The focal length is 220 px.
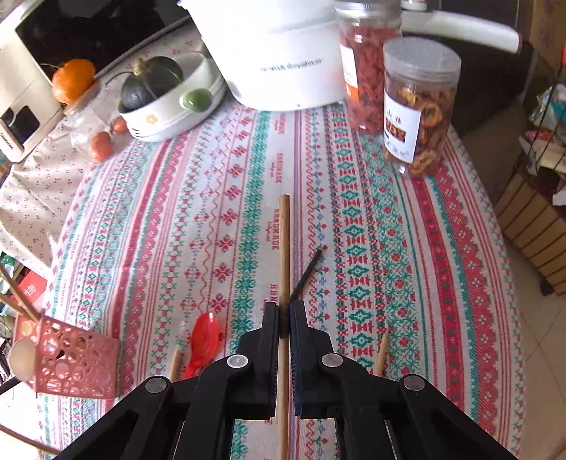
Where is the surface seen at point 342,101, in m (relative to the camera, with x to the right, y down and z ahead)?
(0.075, -0.175, 0.297)

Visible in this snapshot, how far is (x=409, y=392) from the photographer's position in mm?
61

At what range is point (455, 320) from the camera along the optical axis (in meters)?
0.158

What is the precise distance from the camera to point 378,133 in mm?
254

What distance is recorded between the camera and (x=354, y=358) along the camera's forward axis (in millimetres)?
170

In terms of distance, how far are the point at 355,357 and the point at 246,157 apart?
0.765 feet

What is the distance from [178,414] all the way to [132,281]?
230mm

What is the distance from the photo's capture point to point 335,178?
0.245 m

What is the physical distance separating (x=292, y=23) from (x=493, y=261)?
0.276 metres

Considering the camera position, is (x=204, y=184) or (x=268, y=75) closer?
(x=268, y=75)

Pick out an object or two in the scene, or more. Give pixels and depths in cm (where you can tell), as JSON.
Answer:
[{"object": "pink perforated holder", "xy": [71, 357]}, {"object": "white pot", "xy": [279, 60], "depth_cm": 22.4}, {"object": "dark squash", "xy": [155, 79], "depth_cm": 28.0}, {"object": "wrapped chopstick", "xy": [177, 356], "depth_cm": 19.9}, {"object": "thin black stick", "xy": [307, 272], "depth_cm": 20.8}, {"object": "red spoon", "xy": [205, 341], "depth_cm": 19.7}]

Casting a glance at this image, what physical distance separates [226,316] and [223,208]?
0.110 m

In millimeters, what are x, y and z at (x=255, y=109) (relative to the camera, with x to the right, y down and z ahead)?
(-39, -177, 329)

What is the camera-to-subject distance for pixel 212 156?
30.1cm

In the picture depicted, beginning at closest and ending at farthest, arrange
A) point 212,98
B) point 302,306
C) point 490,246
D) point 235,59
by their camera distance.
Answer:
1. point 302,306
2. point 490,246
3. point 235,59
4. point 212,98

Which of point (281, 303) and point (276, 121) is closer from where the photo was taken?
point (281, 303)

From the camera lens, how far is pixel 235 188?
0.270 meters

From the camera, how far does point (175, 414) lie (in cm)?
6.1
